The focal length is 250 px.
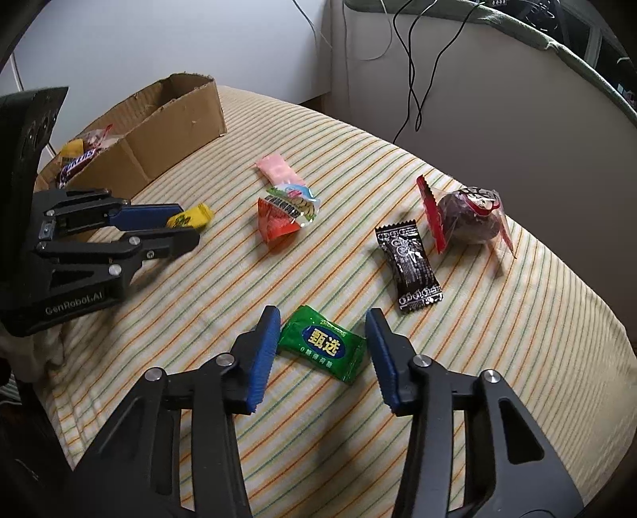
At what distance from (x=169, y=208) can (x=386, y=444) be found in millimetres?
200

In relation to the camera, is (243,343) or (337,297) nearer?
(243,343)

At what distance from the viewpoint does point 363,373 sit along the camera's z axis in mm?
110

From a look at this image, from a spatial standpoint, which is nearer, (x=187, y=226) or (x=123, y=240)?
(x=123, y=240)

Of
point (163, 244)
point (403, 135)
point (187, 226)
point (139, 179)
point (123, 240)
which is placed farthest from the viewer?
point (403, 135)

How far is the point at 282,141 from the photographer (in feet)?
0.680

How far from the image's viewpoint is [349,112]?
22.15 inches

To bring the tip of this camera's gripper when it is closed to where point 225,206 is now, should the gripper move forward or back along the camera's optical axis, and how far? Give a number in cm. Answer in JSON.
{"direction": "forward", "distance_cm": 3.9}

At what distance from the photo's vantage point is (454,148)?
0.425 m

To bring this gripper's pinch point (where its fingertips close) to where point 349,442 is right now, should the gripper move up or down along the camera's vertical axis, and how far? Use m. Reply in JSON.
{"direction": "down", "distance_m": 0.055}

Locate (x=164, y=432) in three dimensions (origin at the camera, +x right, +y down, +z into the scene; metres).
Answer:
(-0.046, 0.053, 0.046)

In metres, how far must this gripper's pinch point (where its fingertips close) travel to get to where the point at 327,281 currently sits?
0.022

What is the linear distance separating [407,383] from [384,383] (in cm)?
1.2

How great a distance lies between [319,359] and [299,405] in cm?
2.6

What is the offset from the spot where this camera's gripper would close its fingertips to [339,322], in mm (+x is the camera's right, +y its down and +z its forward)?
(9, 1, -5)

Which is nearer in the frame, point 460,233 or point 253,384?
point 253,384

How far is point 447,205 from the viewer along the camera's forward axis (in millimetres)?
130

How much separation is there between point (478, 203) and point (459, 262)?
4.0 cm

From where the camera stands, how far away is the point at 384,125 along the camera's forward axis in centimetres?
52.0

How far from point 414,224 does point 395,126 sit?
0.466m

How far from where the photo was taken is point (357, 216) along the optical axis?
0.160 meters

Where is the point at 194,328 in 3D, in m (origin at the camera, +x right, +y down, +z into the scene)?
(-0.072, 0.044, 0.122)

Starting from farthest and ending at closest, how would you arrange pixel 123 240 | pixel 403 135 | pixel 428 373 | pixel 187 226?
1. pixel 403 135
2. pixel 187 226
3. pixel 123 240
4. pixel 428 373

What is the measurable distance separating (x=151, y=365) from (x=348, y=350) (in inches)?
4.52

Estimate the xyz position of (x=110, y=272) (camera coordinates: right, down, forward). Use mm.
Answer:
(-98, 10, 83)

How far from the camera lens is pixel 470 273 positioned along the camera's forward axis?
5.31 inches

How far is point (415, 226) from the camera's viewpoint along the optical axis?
5.65 inches
